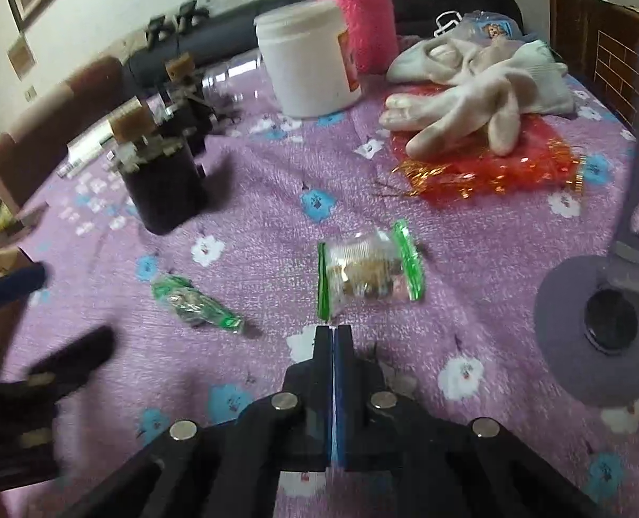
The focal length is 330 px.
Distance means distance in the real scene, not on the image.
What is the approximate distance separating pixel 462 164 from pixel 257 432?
6.83 inches

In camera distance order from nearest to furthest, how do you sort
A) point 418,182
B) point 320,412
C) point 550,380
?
point 320,412
point 550,380
point 418,182

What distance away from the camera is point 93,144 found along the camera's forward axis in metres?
0.48

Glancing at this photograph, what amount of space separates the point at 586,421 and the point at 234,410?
0.508ft

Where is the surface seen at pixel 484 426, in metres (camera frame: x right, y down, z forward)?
(0.039, 0.041, 0.064)

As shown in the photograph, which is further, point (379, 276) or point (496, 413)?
point (379, 276)

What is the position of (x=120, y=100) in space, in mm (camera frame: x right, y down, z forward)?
(-1101, -854, 1386)

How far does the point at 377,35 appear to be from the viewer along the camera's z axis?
11.44 inches

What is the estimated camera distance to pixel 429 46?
0.777ft

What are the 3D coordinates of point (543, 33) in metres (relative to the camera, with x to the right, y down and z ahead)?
(0.985, -0.999, 0.919)

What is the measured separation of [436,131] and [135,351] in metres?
0.23

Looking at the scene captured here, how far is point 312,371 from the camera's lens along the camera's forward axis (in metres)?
0.10

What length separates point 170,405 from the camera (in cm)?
14.2

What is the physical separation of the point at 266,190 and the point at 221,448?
175mm

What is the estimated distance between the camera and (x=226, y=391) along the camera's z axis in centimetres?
14.1

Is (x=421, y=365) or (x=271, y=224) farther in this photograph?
(x=271, y=224)

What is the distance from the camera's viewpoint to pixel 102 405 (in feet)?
0.49

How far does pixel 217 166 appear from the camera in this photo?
0.849ft

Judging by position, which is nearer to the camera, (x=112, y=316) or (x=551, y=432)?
(x=551, y=432)

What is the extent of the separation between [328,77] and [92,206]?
0.30 metres

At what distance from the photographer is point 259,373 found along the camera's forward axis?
14.3cm

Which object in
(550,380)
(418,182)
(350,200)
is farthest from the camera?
(350,200)

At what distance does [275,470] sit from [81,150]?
0.68 m
